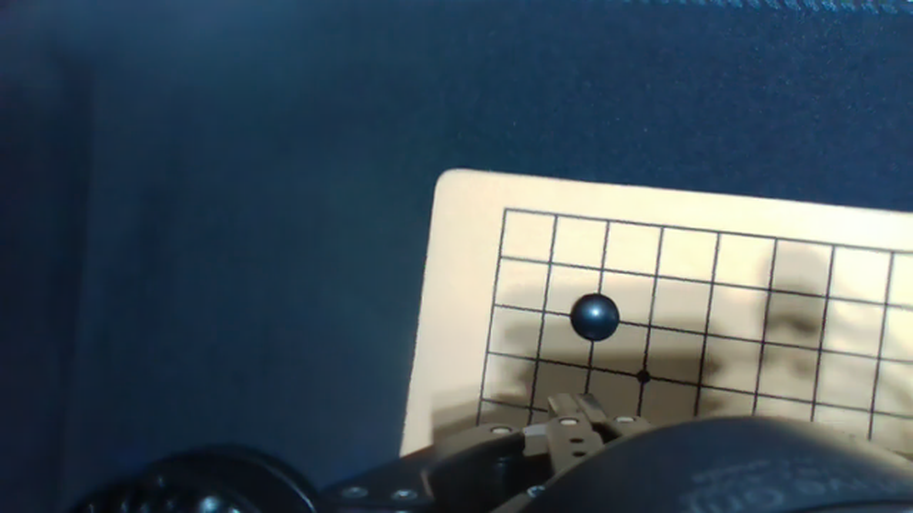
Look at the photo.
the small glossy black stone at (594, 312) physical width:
21 millimeters
